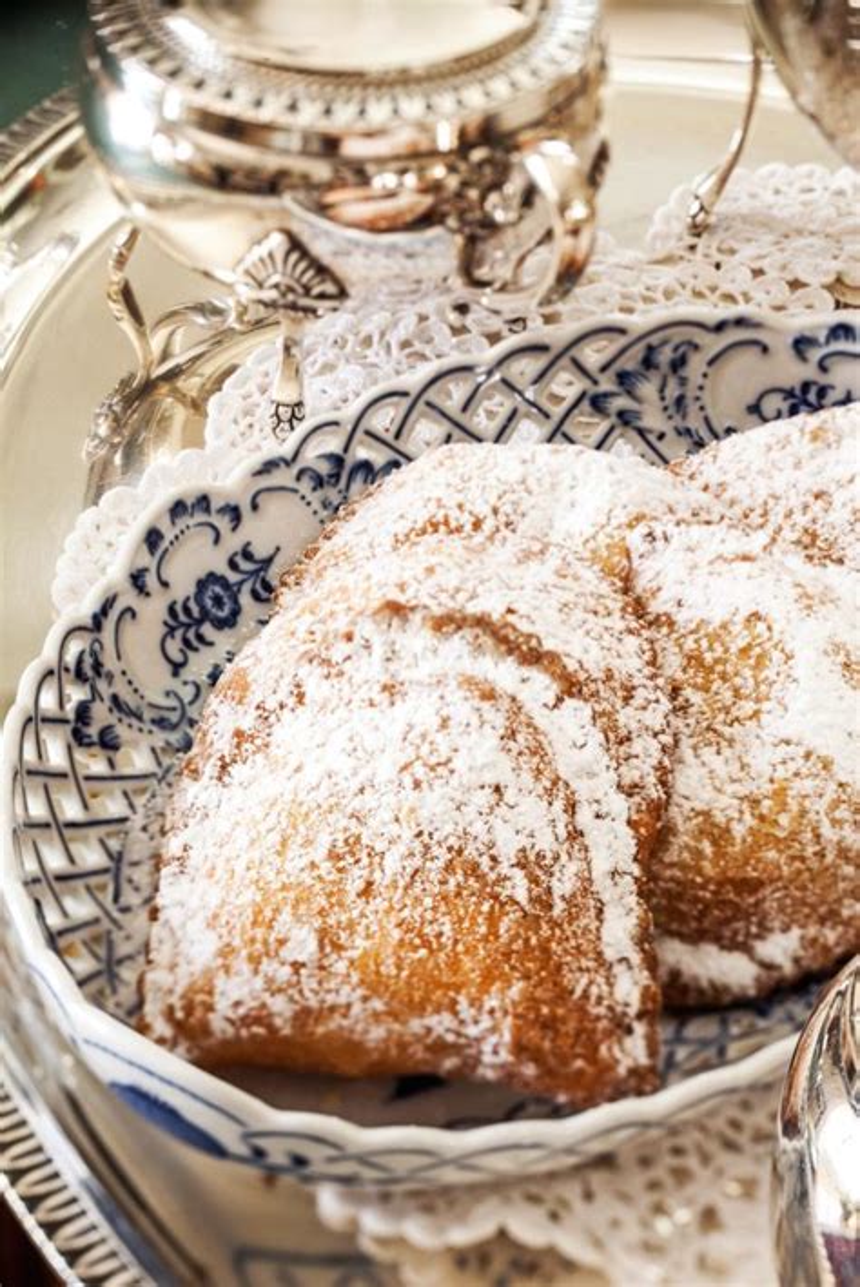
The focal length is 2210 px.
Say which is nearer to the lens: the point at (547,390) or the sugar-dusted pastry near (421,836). Of the sugar-dusted pastry near (421,836) and the point at (547,390), the one nearer the lens is the sugar-dusted pastry near (421,836).
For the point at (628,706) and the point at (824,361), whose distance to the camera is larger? Of the point at (628,706) and the point at (824,361), the more remote from the camera is the point at (824,361).
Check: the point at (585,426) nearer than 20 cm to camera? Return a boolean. False
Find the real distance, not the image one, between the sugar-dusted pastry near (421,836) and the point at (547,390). From the sugar-dusted pastry near (421,836) to the point at (547,390) it is 14.9 cm.
